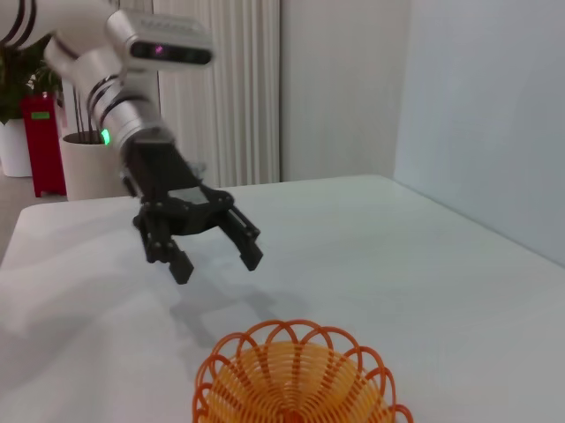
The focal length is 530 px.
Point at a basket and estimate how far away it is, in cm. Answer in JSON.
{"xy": [300, 380], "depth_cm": 38.4}
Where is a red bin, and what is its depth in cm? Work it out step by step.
Pixel: (47, 145)
Edge pixels: (37, 94), (48, 194)
Apparent size = √((48 − 37)² + (194 − 94)²) = 101 px
Real size ≈ 53.3 cm
Depth = focal length × real size / apparent size = 530 × 53.3 / 101 = 279.7 cm
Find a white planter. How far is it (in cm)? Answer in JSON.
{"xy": [89, 162], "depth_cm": 238.7}
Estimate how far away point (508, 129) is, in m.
0.684
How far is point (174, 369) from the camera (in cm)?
43.2
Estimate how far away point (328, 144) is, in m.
1.261
